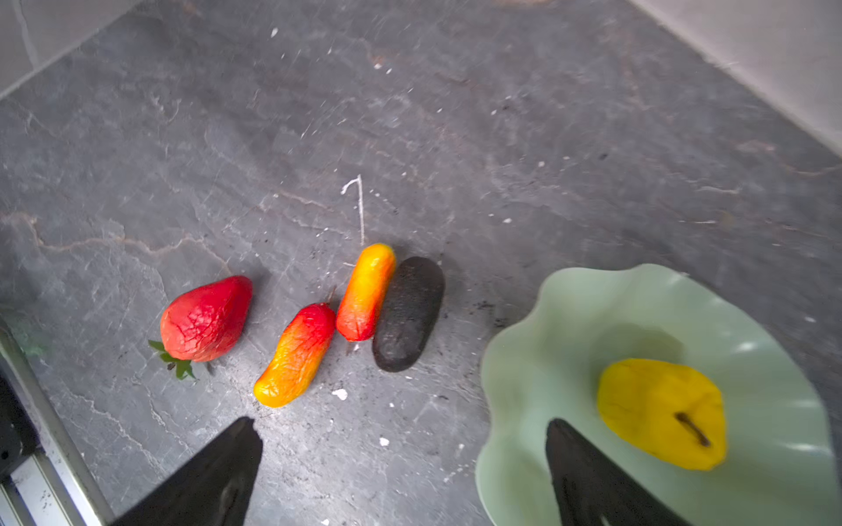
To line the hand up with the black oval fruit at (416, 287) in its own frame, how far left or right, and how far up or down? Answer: right 0.3 cm, down 3.3 cm
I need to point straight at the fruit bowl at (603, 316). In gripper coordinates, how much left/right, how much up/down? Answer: right 15.4 cm, down 5.4 cm
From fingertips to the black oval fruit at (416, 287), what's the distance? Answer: 14.4 cm
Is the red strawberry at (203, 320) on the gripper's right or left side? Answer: left
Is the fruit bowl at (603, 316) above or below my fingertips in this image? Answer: above
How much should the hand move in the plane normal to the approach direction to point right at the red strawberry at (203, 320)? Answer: left 16.3 cm, down 5.1 cm
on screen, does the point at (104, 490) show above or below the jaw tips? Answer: below
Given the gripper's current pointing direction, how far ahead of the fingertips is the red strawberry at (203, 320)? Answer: 12.2 cm
